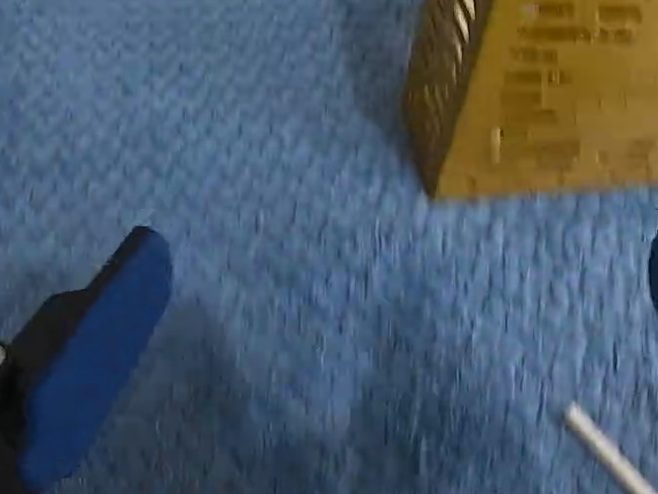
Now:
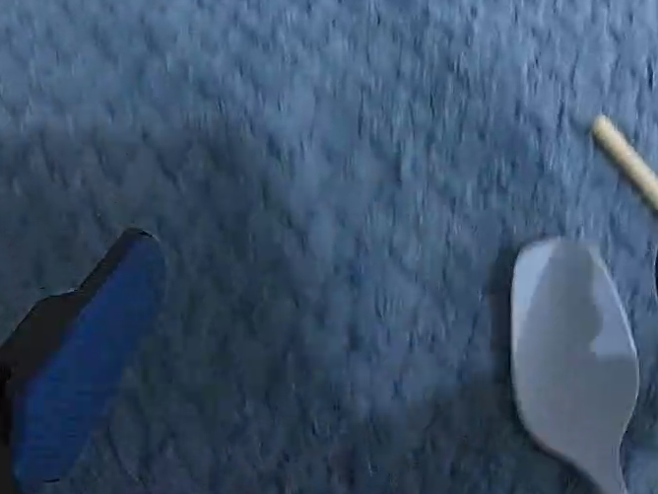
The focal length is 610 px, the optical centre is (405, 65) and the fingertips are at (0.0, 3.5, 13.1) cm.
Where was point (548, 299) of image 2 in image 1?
out of view
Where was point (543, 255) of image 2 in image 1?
out of view
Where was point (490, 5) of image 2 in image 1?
[485, 315]
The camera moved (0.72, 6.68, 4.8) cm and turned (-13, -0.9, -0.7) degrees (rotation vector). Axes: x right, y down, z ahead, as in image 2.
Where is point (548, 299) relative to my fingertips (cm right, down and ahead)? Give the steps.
Match in image 1: out of view, so can't triangulate
Estimated depth ~ 13.6 cm
Right of the camera ~ 3.4 cm
Down from the camera ~ 5.6 cm
From the fingertips = (right, down, depth) - fingertips = (3.4, 5.6, 13.6) - (0.0, 3.5, 13.1) = (3.4, 2.1, 0.5) cm
Is that point where the fingertips would close? no
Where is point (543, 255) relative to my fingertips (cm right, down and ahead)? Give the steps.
Match in image 1: out of view, so can't triangulate
Estimated depth ~ 14.1 cm
Right of the camera ~ 3.4 cm
Down from the camera ~ 4.6 cm
From the fingertips = (right, down, depth) - fingertips = (3.4, 4.6, 14.1) - (0.0, 3.5, 13.1) = (3.4, 1.1, 1.0) cm
Is that point where the fingertips would close? maybe
